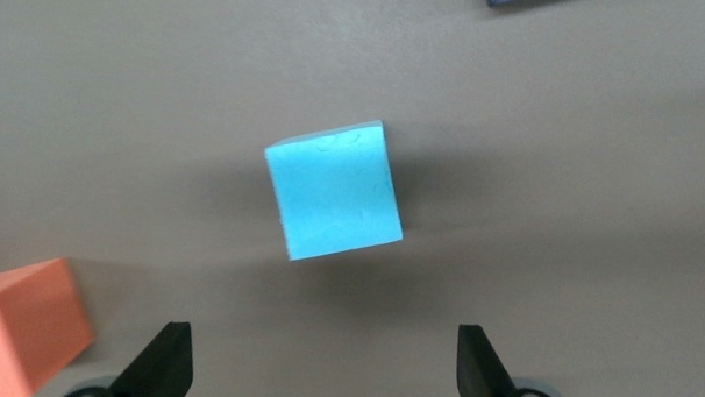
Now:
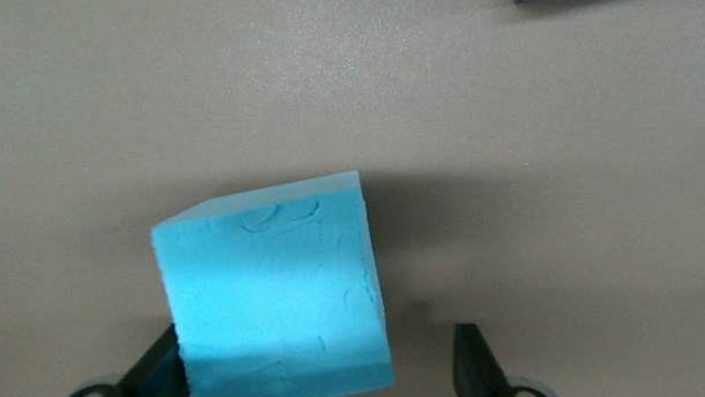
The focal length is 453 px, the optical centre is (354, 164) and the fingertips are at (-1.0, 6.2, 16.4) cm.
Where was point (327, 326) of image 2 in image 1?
[364, 205]
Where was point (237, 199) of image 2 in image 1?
[310, 136]
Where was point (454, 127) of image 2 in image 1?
[447, 90]
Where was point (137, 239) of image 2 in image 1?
[243, 175]
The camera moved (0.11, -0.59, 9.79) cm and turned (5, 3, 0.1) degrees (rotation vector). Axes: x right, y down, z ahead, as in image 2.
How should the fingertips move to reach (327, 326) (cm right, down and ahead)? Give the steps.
Same point in image 1: (364, 205)
Lens distortion: small
Corrected for the turn = (364, 205) rotated by (-5, -3, -0.1) degrees = (340, 245)
Disparity in y = 245 − 326 = -81 px
Pixels from centre = 245 − 164 = 81 px
Depth = (focal length × move down − pixels from centre × move ahead) / disparity = (453 × (-0.59) − 81 × 9.79) / (-81) = (-267.27 − 792.99) / (-81) = -1060.26 / (-81) = 13.1 cm
Right of the camera = (x − centre x) × depth / focal length = (327 − 354) × 13.1 / 453 = -0.8 cm
Down from the camera = (y − centre y) × depth / focal length = (326 − 164) × 13.1 / 453 = 4.7 cm
Offset = (right, down, depth) − fingertips = (-0.8, 4.7, 13.1) − (-1.0, 6.2, 16.4) = (0.2, -1.5, -3.3) cm
Would closing now pinch that exact spot? maybe
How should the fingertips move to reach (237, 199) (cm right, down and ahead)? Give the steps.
Same point in image 1: (310, 136)
Lens distortion: small
Corrected for the turn = (310, 136) rotated by (-5, -3, -0.1) degrees = (286, 176)
Disparity in x = 286 − 237 = 49 px
Pixels from centre = 286 − 354 = -68 px
Depth = (focal length × move right − pixels from centre × move ahead) / disparity = (453 × 0.11 − (-68) × 9.79) / 49 = (49.83 − (-665.72)) / 49 = 715.55 / 49 = 14.6 cm
Right of the camera = (x − centre x) × depth / focal length = (237 − 354) × 14.6 / 453 = -3.8 cm
Down from the camera = (y − centre y) × depth / focal length = (199 − 164) × 14.6 / 453 = 1.1 cm
Offset = (right, down, depth) − fingertips = (-3.8, 1.1, 14.6) − (-1.0, 6.2, 16.4) = (-2.8, -5.1, -1.8) cm
Would closing now pinch that exact spot? no
